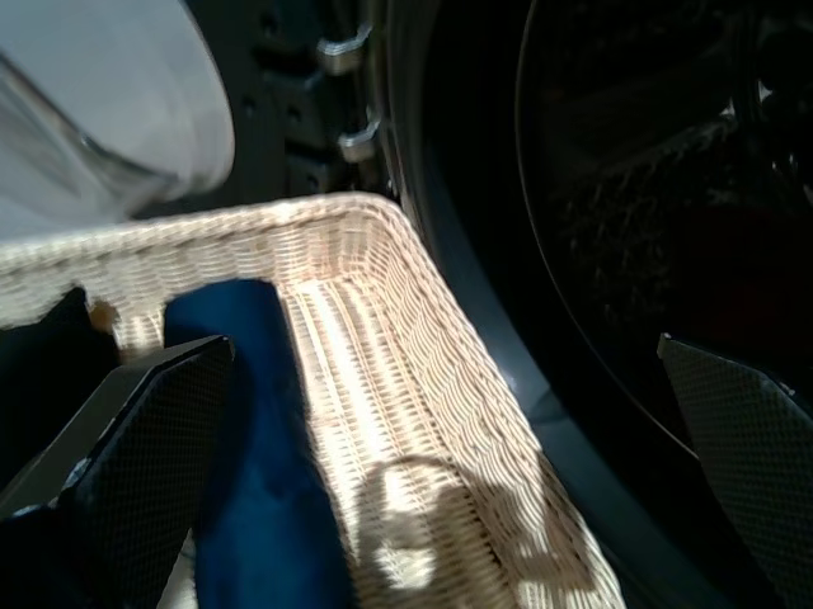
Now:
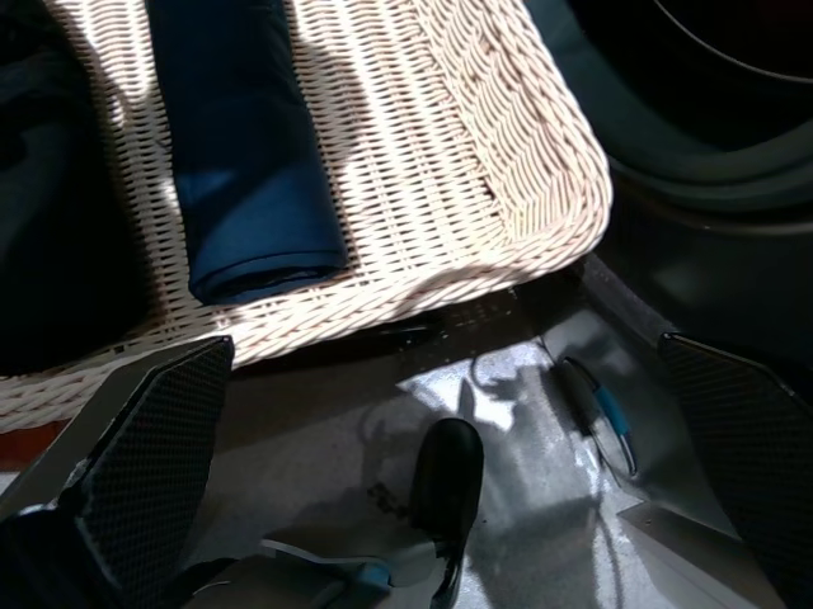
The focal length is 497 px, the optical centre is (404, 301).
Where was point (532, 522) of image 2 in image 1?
out of view
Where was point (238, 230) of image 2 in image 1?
out of view
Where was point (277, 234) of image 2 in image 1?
out of view
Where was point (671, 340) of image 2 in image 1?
on the gripper
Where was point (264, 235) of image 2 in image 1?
out of view
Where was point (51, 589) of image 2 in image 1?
on the gripper
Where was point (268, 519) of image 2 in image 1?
out of view
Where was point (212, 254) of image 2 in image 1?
out of view
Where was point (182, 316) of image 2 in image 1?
out of view
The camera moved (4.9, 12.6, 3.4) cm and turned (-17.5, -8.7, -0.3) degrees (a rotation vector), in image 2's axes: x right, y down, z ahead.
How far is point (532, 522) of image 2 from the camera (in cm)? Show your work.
Match in image 1: out of view, so can't triangulate
Estimated depth: about 47.7 cm
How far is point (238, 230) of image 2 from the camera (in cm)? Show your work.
Match in image 1: out of view, so can't triangulate
Estimated depth: about 23.8 cm
